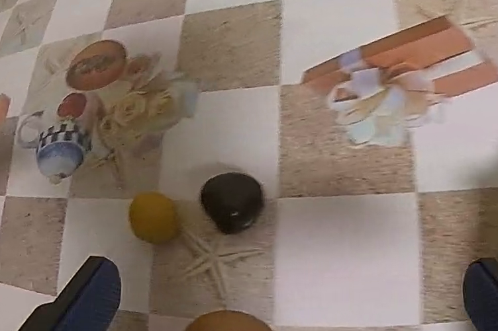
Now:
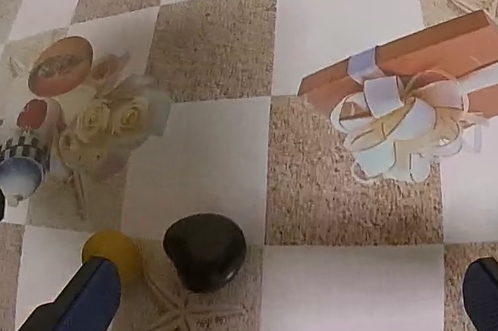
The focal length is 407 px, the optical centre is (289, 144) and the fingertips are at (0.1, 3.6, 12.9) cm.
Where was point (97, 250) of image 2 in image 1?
[141, 208]
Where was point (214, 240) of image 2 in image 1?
[240, 192]
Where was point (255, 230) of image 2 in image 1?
[270, 187]
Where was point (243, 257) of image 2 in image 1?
[261, 208]
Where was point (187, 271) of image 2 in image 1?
[217, 219]
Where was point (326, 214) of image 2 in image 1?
[326, 172]
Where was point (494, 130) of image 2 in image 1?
[454, 106]
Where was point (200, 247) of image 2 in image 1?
[230, 197]
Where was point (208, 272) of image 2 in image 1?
[234, 219]
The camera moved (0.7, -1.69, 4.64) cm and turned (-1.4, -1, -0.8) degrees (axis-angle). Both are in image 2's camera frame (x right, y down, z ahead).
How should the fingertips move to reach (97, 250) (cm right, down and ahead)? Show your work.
Same point in image 1: (141, 208)
Lens distortion: too large to triangulate
Depth ~ 14.1 cm
Right of the camera ~ -7.4 cm
Down from the camera ~ 4.1 cm
From the fingertips = (right, down, depth) - fingertips = (-7.4, 4.1, 14.1) - (0.1, 3.6, 12.9) = (-7.5, 0.5, 1.2) cm
Between the fingers? no
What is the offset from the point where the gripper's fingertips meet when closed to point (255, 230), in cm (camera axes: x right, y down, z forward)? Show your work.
Same point in image 1: (270, 187)
Lens distortion: small
Corrected for the turn = (270, 187) rotated by (1.4, 1, 0.8) degrees = (277, 177)
Disparity in y = 177 - 230 = -53 px
Pixels from centre = 177 - 144 = 33 px
Depth = (focal length * move down - pixels from centre * move ahead) / disparity = (407 * (-1.69) - 33 * 4.64) / (-53) = (-687.83 - 153.12) / (-53) = -840.95 / (-53) = 15.9 cm
Right of the camera = (x - centre x) * depth / focal length = (255 - 289) * 15.9 / 407 = -1.3 cm
Down from the camera = (y - centre y) * depth / focal length = (230 - 144) * 15.9 / 407 = 3.4 cm
From the fingertips = (right, down, depth) - fingertips = (-1.3, 3.4, 15.9) - (0.1, 3.6, 12.9) = (-1.4, -0.2, 3.0) cm
Between the fingers? no
